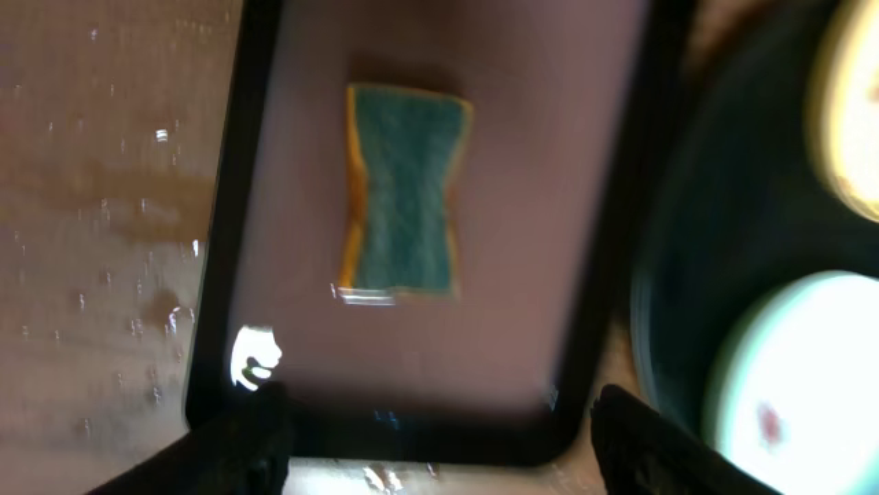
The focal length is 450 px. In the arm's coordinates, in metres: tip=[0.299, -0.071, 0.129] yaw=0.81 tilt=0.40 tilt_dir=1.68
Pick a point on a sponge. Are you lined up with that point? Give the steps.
Sponge: at (403, 191)
Going straight down, the gripper lands at: (374, 286)
Offset right in the picture ~ 0.012 m
Offset up in the picture ~ 0.042 m
Picture right, in the arm's axes = (cos(yaw), sin(yaw)) = (cos(0.81), sin(0.81)) = (0.689, 0.724)
Picture up, in the arm's axes = (-sin(yaw), cos(yaw)) = (-0.724, 0.689)
Move = offset right * picture right + offset up * picture up = 0.012 * (0.689, 0.724) + 0.042 * (-0.724, 0.689) = (-0.022, 0.038) m
New position = tip + move = (0.299, -0.071) + (-0.022, 0.038) = (0.277, -0.033) m
Distance to move = sqrt((-0.022)**2 + 0.038**2) = 0.044 m
Lined up (within 0.02 m)? 0.044 >= 0.02, so no
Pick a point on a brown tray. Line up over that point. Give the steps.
Brown tray: at (534, 206)
Going straight down, the gripper lands at: (374, 286)
Offset right in the picture ~ 0.088 m
Offset up in the picture ~ 0.034 m
Picture right, in the arm's axes = (cos(yaw), sin(yaw)) = (cos(0.81), sin(0.81)) = (0.689, 0.724)
Picture up, in the arm's axes = (-sin(yaw), cos(yaw)) = (-0.724, 0.689)
Move = offset right * picture right + offset up * picture up = 0.088 * (0.689, 0.724) + 0.034 * (-0.724, 0.689) = (0.036, 0.087) m
New position = tip + move = (0.299, -0.071) + (0.036, 0.087) = (0.335, 0.016) m
Distance to move = sqrt(0.036**2 + 0.087**2) = 0.094 m
Lined up to begin with (within 0.02 m)? 0.094 >= 0.02, so no
